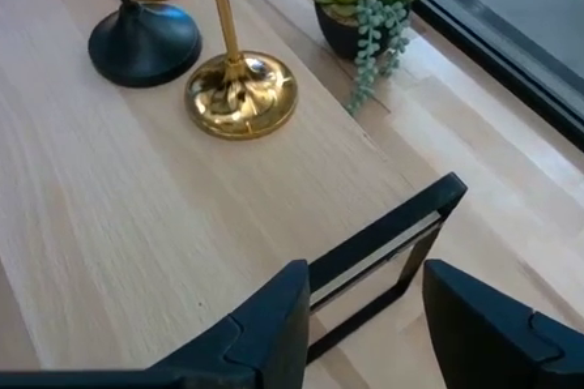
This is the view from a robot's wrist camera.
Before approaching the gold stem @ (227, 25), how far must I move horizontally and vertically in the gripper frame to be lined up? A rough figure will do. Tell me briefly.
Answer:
The gripper should go 6cm to the left and 7cm up.
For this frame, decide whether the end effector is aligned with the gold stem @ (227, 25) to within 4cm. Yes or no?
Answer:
No
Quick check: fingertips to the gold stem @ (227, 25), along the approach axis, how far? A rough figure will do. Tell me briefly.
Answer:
Approx. 13cm.
